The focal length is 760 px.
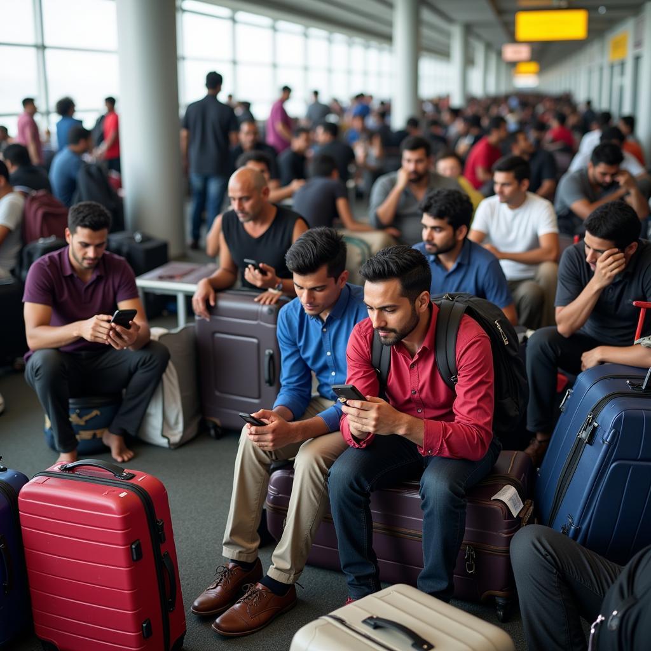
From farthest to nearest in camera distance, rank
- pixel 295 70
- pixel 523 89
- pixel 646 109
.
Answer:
pixel 523 89 > pixel 295 70 > pixel 646 109

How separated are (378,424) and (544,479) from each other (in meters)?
0.87

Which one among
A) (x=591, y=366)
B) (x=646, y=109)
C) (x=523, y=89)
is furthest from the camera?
(x=523, y=89)

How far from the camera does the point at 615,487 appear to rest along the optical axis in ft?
7.84

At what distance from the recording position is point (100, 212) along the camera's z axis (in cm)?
365

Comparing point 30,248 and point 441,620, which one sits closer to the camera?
point 441,620

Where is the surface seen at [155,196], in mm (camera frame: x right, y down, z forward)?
(-1639, -1247, 7320)

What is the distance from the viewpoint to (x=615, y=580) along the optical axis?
205cm

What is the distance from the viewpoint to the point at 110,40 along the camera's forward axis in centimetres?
1232

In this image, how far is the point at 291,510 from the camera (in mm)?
2604

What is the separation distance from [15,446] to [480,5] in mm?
17600

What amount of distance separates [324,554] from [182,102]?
45.6 feet

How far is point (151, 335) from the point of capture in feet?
13.1

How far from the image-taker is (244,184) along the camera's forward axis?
403cm

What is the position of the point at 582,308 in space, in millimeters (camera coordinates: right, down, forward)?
(1127, -74, 3328)

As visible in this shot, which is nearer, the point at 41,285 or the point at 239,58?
the point at 41,285

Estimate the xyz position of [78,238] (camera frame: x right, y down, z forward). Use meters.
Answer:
(-1.18, -0.41, 3.63)

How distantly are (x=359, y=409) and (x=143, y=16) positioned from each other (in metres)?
5.82

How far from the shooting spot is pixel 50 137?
11.8 metres

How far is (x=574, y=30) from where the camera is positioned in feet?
53.4

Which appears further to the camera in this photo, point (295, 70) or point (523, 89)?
point (523, 89)

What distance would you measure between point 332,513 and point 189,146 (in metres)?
6.34

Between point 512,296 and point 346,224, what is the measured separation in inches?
83.5
